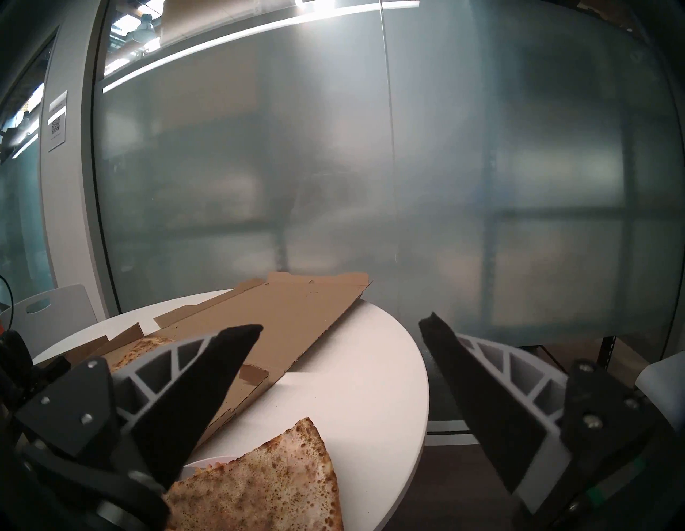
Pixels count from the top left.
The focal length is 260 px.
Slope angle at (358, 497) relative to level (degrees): 0
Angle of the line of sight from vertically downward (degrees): 76
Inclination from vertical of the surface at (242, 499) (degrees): 81
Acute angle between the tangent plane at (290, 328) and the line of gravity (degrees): 88
